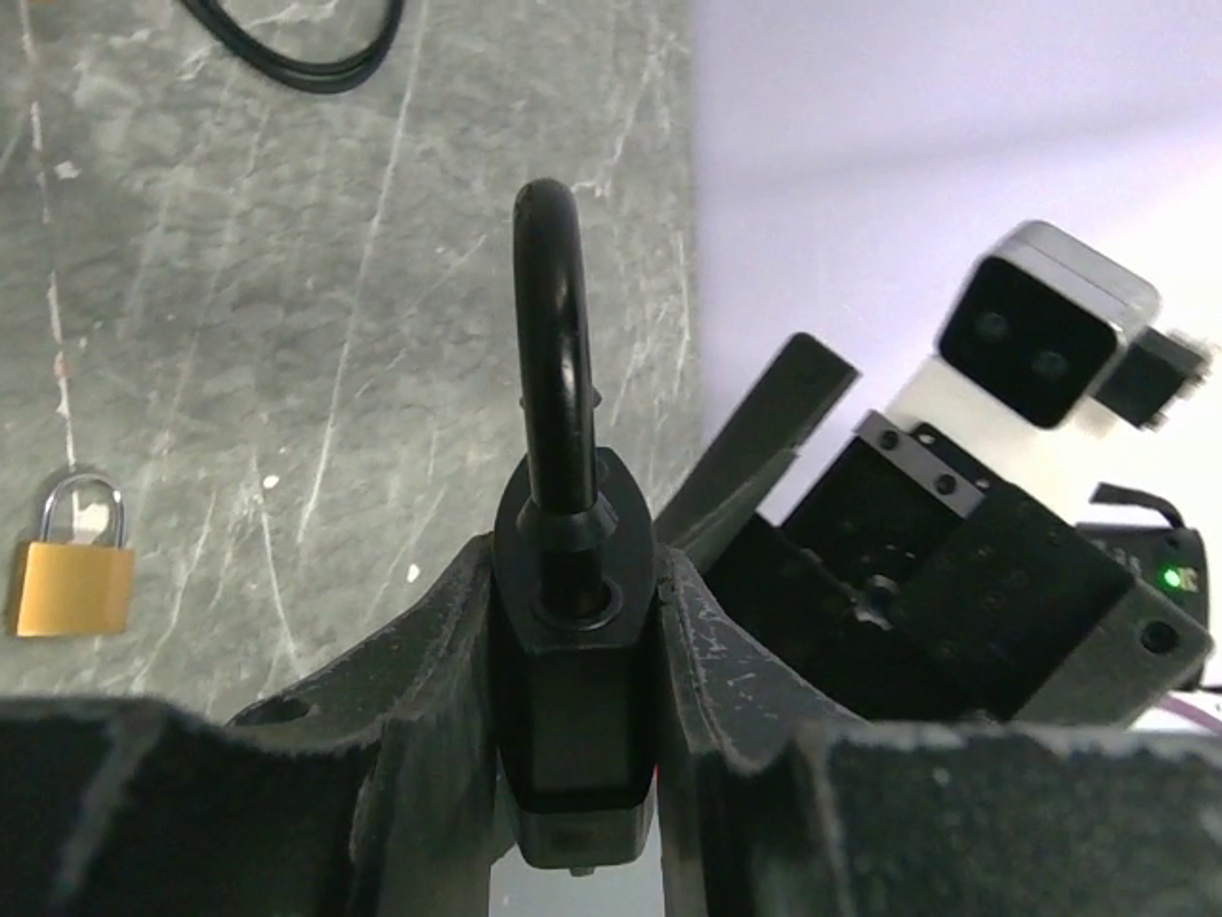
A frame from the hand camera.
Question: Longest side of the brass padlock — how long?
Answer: Roughly 5.7 centimetres.

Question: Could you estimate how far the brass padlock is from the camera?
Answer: Roughly 28.0 centimetres.

